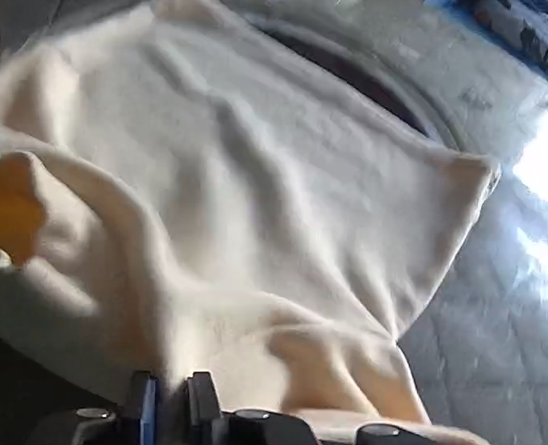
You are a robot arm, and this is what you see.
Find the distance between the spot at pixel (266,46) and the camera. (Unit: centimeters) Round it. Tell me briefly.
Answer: Looks like 45 cm.
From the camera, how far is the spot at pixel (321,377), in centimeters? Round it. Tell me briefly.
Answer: That's 19 cm.
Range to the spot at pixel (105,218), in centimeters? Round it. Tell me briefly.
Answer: It's 19 cm away.
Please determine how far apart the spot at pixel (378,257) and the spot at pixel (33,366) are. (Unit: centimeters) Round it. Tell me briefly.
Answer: Approximately 18 cm.
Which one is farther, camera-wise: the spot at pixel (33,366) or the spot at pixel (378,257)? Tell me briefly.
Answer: The spot at pixel (378,257) is the more distant one.
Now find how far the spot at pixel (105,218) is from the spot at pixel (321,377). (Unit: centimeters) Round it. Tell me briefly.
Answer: They're about 9 cm apart.
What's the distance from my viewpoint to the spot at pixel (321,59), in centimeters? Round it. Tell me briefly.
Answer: Looks like 47 cm.
